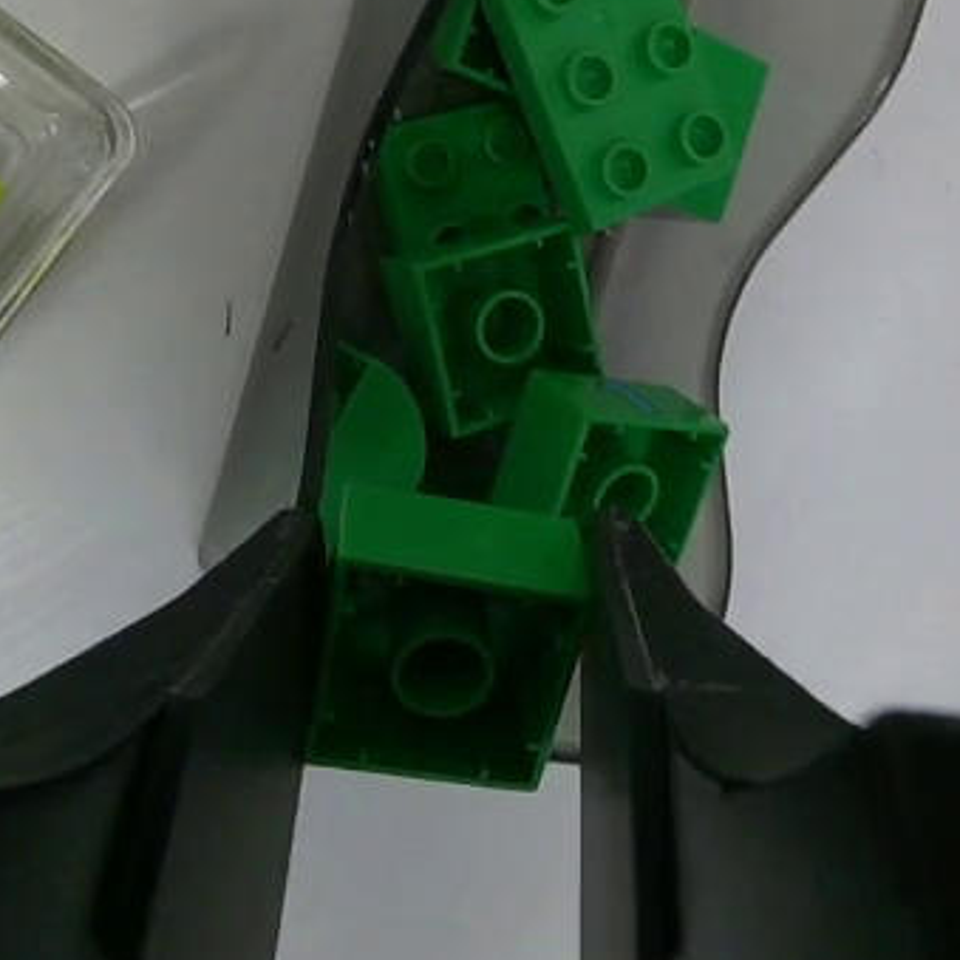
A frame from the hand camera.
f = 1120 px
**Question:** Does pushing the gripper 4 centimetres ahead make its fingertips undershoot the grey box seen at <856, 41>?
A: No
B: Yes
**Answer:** B

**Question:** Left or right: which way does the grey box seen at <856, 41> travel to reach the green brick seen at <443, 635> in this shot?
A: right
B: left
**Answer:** B

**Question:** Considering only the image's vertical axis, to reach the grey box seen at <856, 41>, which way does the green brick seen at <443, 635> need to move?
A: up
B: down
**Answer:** A

